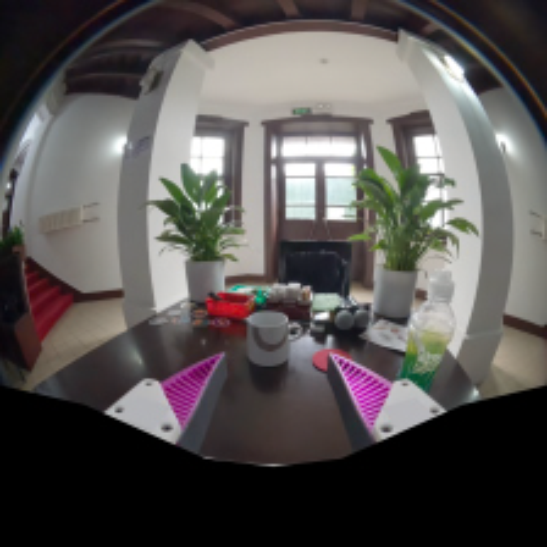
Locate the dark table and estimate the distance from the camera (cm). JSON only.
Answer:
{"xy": [245, 416], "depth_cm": 26.7}

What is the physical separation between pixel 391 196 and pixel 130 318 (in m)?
1.922

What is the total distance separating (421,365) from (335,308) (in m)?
0.363

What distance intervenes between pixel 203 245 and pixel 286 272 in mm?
532

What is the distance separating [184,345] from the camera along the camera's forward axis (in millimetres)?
468

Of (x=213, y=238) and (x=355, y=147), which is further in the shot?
(x=355, y=147)

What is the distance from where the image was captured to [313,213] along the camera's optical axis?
3.697 meters

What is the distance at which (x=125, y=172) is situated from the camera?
1.166m

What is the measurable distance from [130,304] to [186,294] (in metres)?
0.520

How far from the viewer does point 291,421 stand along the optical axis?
0.258 m

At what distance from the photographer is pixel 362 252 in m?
3.679

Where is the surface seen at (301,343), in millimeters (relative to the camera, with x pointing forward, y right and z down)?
(497, 65, 172)

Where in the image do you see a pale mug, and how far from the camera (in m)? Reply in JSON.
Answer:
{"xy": [269, 338], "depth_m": 0.393}

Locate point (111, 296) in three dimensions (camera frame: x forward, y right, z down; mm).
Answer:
(2702, -2684, 399)

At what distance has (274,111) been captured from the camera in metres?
3.065

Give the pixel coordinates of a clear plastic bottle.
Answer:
(433,313)

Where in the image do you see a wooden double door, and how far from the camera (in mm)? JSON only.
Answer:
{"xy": [318, 196], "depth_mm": 3592}

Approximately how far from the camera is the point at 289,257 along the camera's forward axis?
116.2cm

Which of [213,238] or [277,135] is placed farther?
[277,135]

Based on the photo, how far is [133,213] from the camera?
3.997ft
